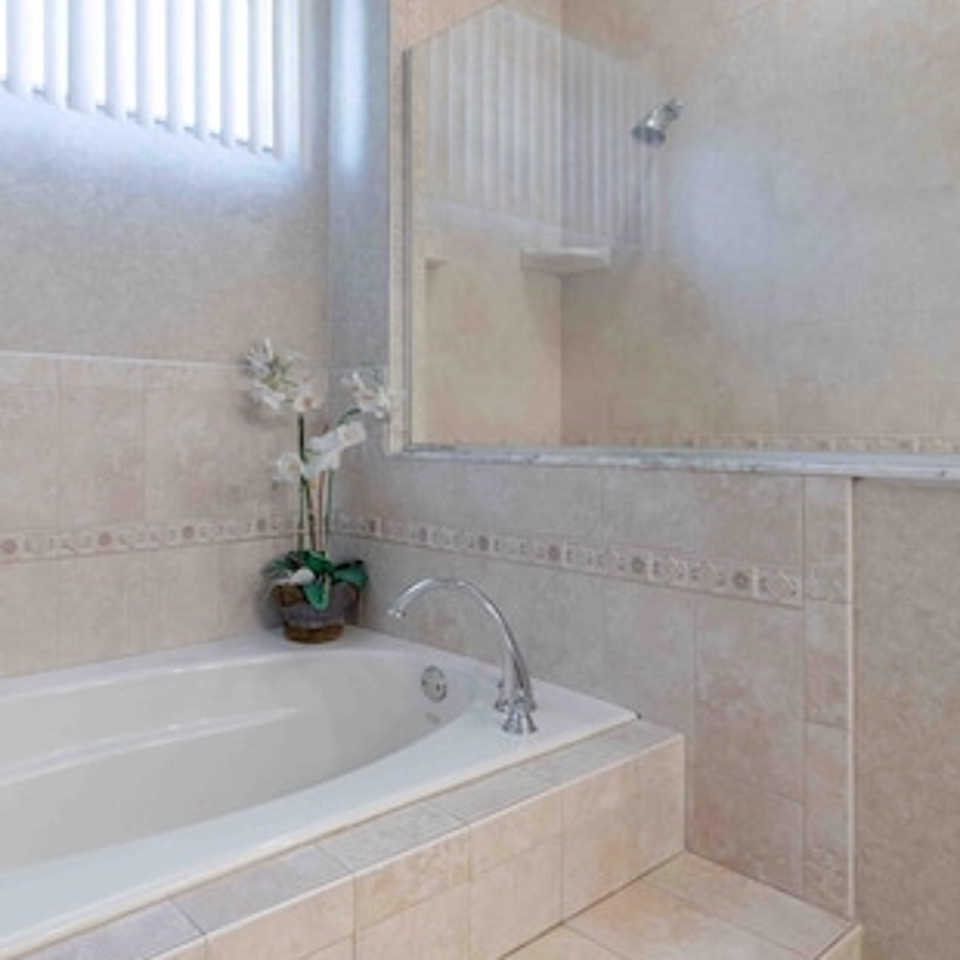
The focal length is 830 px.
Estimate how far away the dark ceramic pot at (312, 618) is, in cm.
196.2
